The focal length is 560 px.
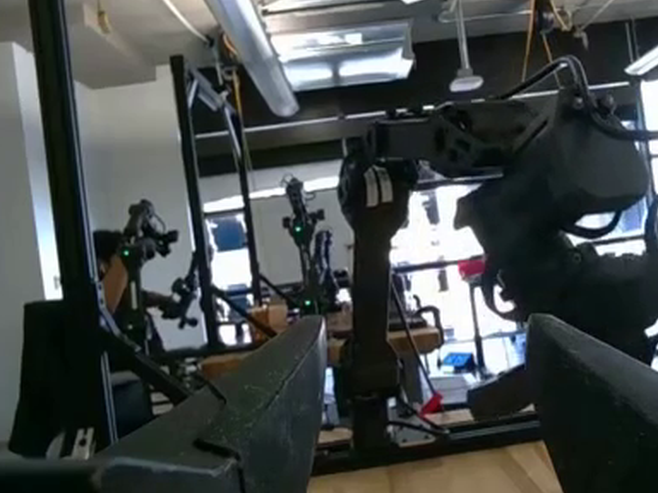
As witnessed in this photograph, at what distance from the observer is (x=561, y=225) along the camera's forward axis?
0.331m

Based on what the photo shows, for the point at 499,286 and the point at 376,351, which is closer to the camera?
the point at 499,286

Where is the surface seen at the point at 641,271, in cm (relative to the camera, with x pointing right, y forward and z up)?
(18.8, 31.5, -1.5)

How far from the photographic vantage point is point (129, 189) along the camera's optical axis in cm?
422.2

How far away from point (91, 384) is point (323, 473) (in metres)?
0.336

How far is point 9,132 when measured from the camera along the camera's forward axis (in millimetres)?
3856

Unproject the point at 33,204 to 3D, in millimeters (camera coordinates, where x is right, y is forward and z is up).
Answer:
(-1915, 3830, 273)

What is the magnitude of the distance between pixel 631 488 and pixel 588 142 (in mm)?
275

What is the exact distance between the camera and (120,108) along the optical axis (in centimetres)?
426.7

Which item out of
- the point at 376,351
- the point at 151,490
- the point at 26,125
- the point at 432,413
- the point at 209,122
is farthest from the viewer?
the point at 26,125

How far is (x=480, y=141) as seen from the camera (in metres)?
0.366

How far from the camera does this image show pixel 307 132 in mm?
4685

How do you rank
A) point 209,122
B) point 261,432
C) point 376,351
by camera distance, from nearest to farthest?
point 261,432, point 376,351, point 209,122

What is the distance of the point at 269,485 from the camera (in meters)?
0.068

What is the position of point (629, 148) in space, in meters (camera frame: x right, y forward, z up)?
(0.174, 0.306, 0.057)

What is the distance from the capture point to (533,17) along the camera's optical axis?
14.192 ft

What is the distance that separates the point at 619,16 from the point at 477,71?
4.124 ft

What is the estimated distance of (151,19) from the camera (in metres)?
3.700

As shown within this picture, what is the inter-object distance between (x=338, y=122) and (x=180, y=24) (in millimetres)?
1443

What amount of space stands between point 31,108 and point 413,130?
413.5 cm

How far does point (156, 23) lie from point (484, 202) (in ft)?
12.650

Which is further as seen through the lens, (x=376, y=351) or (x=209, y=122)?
(x=209, y=122)

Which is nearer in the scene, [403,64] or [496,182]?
[496,182]
